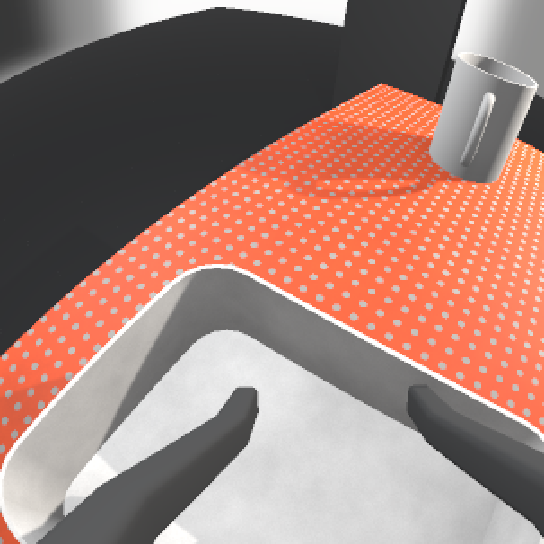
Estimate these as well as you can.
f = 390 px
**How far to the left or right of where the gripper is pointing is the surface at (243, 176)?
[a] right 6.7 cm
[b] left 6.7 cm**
[b]

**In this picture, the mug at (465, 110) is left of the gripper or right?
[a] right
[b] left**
[a]

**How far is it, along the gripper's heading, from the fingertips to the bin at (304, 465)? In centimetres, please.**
1.7 cm.

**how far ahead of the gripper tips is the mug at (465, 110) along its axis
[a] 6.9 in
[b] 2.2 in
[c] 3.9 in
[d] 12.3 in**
[a]

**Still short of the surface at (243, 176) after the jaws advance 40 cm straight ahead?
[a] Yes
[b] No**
[b]

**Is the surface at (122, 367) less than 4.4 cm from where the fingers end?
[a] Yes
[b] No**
[b]

